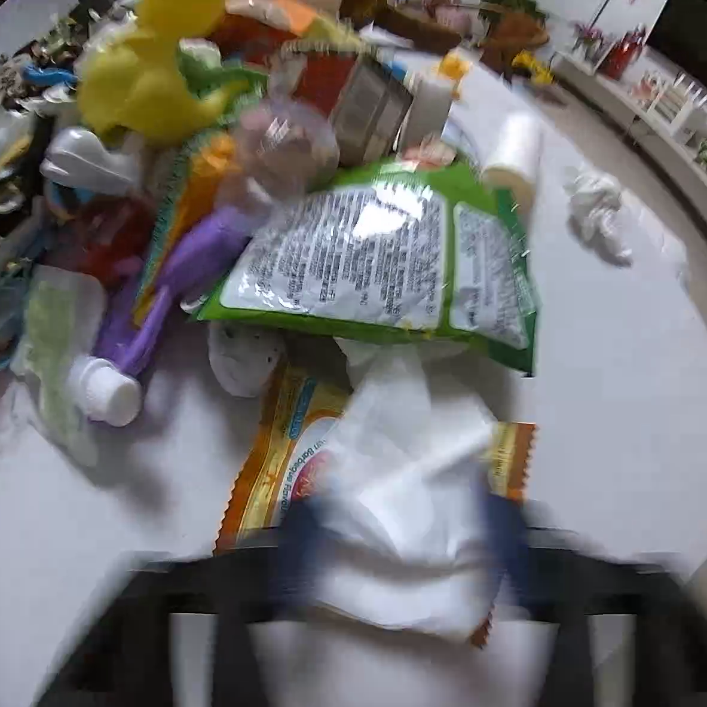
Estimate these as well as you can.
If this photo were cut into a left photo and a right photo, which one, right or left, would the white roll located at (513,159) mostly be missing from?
Left.
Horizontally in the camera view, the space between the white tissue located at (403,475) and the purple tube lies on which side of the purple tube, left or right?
Right.
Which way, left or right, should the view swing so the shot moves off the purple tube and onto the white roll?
Right.
